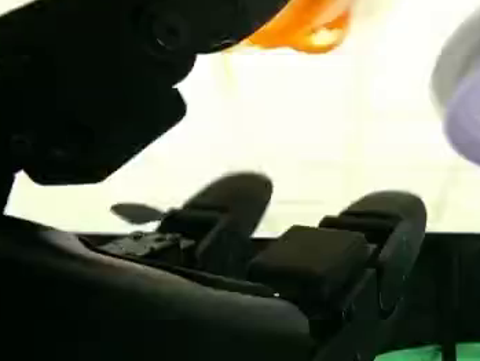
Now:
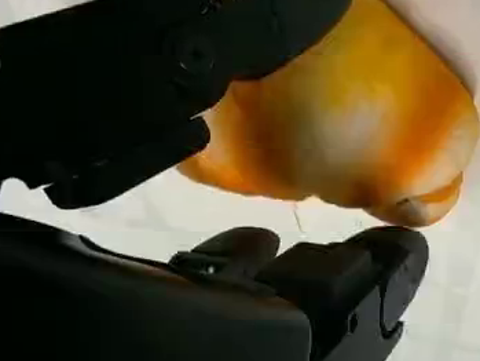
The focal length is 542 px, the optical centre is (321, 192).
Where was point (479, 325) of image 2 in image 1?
[374, 143]
